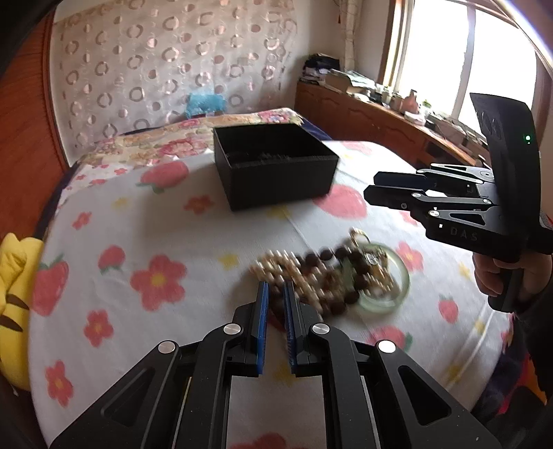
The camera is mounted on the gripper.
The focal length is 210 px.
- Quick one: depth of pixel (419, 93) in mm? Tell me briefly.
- Pixel (419, 93) sits about 1057 mm away.
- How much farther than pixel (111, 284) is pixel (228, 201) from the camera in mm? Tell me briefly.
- My estimate is 80 mm.
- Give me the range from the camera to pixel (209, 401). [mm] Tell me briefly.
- 42 mm, roughly.
